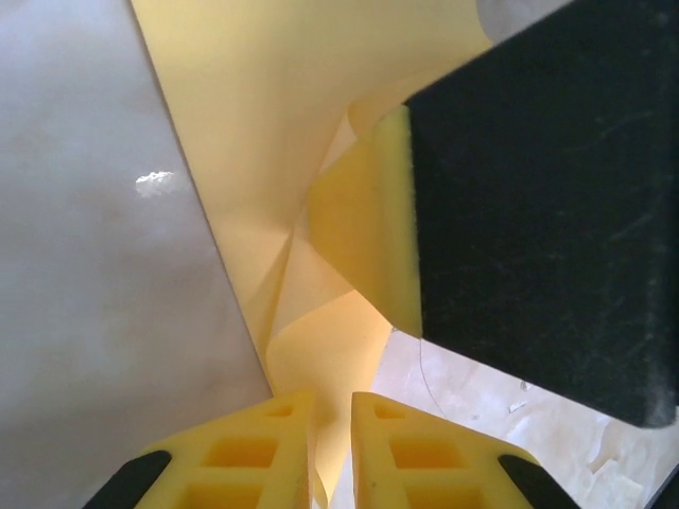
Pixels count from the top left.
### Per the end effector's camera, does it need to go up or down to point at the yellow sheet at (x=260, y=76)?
Up.

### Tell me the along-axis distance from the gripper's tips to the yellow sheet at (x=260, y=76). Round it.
3 cm.

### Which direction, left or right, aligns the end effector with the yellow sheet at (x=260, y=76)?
Left.

